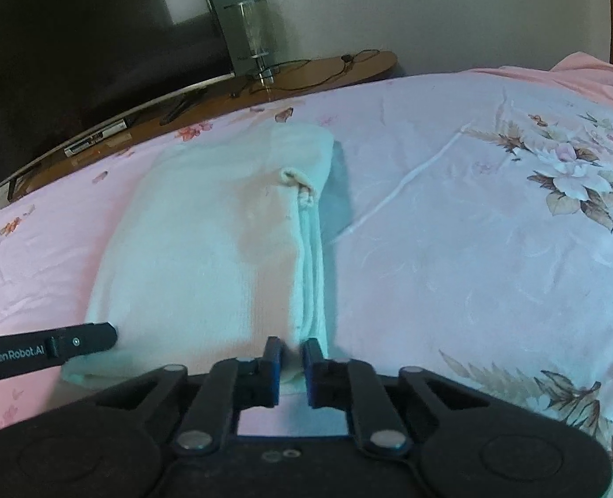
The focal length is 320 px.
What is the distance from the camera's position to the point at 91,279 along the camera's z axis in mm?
257

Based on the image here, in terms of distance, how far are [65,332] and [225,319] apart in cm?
9.8

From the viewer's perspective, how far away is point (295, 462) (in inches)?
1.98

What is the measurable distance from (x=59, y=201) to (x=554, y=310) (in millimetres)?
637

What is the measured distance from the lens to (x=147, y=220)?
9.13 inches

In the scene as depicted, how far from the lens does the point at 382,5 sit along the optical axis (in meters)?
0.906

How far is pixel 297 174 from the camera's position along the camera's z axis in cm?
19.8

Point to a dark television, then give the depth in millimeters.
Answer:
(80, 57), 711 millimeters

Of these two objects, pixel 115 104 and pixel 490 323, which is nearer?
pixel 490 323

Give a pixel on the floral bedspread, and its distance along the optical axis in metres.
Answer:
(478, 233), 0.218 metres

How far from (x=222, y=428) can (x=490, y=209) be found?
0.824 ft

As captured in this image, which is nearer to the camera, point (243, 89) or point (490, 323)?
point (490, 323)

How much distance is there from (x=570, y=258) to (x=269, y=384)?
224 mm

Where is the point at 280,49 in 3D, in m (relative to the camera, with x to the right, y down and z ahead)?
(-0.085, -0.706, 1.005)

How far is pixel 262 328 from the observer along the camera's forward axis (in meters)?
0.154

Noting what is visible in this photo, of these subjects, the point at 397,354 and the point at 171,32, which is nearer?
the point at 397,354

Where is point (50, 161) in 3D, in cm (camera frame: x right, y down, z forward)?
(-98.6, -36.0, 95.8)

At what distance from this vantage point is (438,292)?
7.44 inches

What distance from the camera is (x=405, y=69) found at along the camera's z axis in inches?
42.05
